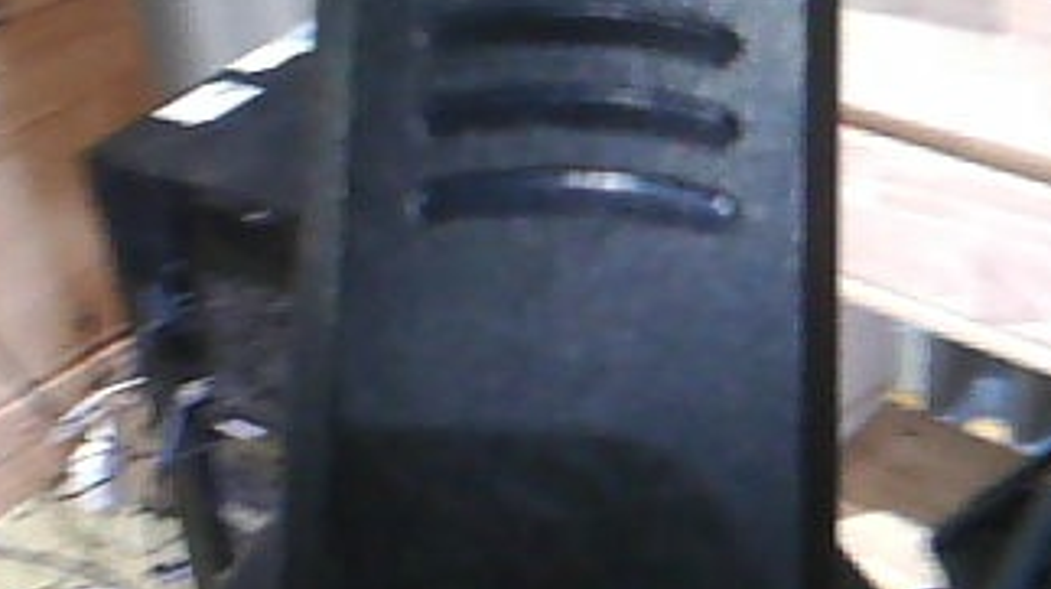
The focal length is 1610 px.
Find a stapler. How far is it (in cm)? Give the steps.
Position in the image: (564, 330)
Endpoints: (287, 466), (834, 466)
Size in the image = 834 - 287 = 547 px
True size: about 3.3 cm
Distance = focal length * true size / size in the image = 1610 * 3.3 / 547 = 9.7 cm
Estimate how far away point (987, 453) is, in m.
1.620
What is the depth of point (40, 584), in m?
1.722
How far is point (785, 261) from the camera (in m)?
0.102
